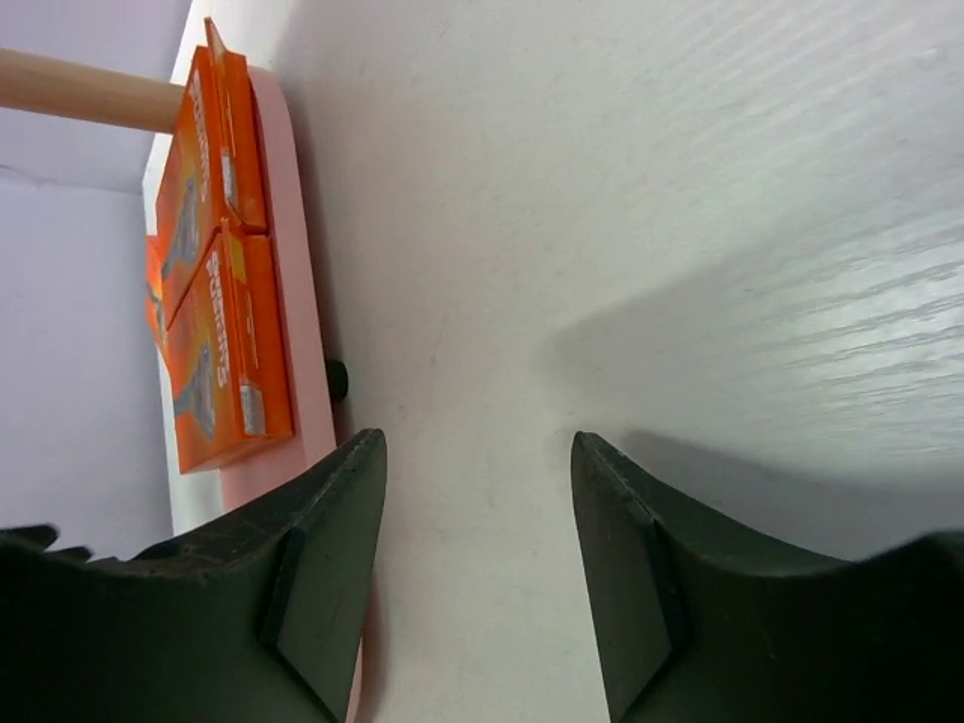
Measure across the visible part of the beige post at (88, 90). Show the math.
Physical size ~ 2.8 cm
Edge pixels: (83, 119), (92, 68)
Apparent size = sqrt((92 - 83)**2 + (119 - 68)**2) = 52 px
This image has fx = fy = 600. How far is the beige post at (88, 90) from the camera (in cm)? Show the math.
Depth = focal length * physical size / apparent size = 600 * 2.8 / 52 = 32.3 cm
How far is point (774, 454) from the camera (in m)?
0.12
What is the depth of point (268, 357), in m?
0.27
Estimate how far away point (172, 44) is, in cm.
61.4
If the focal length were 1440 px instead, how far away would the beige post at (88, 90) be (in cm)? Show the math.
Depth = focal length * physical size / apparent size = 1440 * 2.8 / 52 = 77.5 cm
